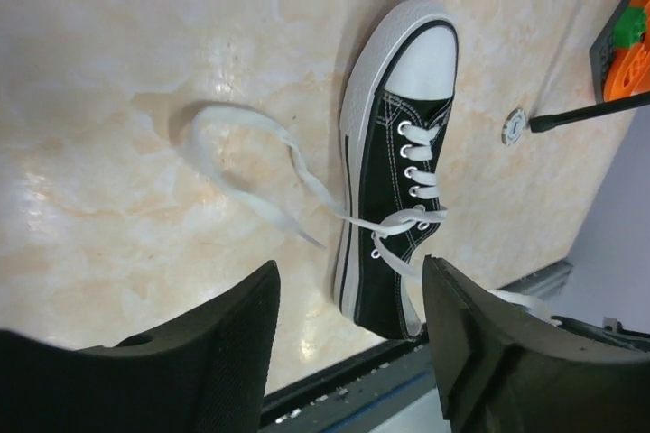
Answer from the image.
Give me the side offset to the shoe at pixel x=398, y=94, measured from the fingertips. I need it in centimetres. Digits only. Use signs: + is right. 2.6
how much further does the gripper need to advance to be level with the shoe at pixel x=398, y=94
I need it in centimetres. Digits only. 12.6
